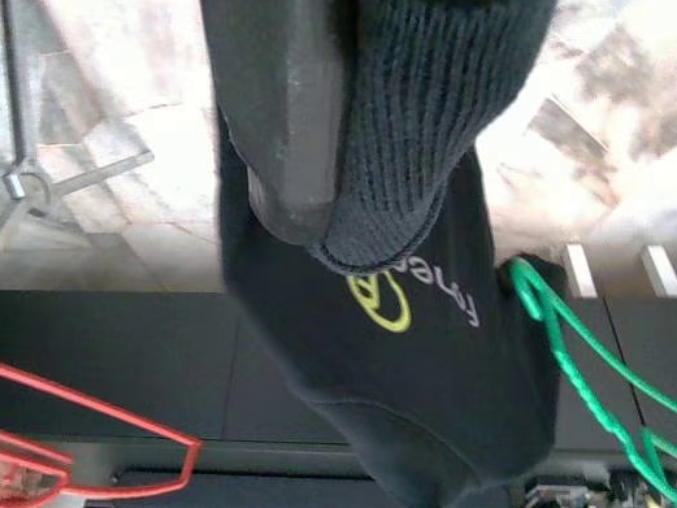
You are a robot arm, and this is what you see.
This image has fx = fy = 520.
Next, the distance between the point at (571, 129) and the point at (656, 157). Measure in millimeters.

205 mm

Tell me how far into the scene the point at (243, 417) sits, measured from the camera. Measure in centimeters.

92.0 cm

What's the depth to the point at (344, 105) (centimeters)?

7.2 cm

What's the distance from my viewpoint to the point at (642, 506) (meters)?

0.928 m

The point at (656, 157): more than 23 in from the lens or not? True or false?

true

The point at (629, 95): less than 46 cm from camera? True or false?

false

